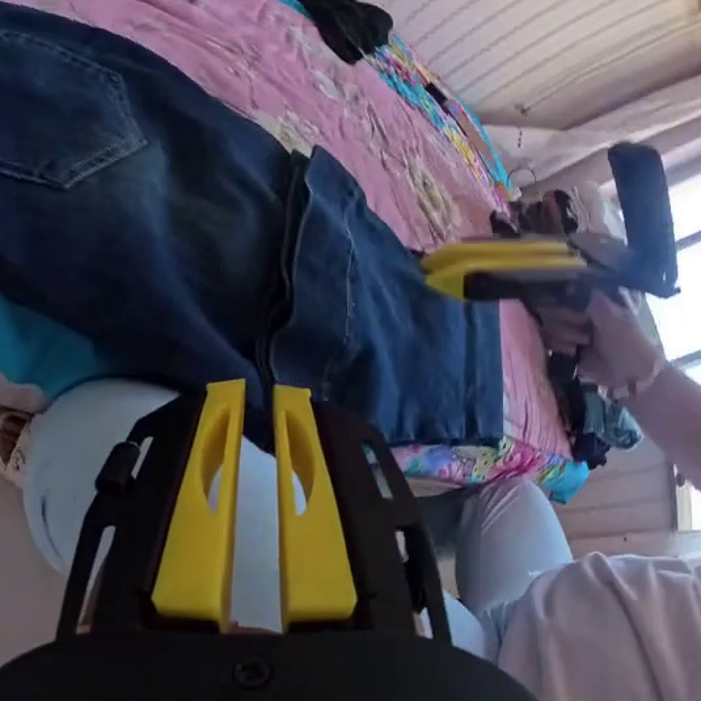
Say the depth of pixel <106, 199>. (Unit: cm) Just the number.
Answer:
16.0
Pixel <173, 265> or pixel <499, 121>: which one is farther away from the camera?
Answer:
pixel <499, 121>
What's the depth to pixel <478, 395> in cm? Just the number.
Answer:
44.1
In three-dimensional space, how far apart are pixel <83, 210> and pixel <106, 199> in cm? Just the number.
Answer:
1.6
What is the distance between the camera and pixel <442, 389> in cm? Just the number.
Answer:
39.2
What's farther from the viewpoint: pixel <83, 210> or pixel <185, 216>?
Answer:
pixel <185, 216>
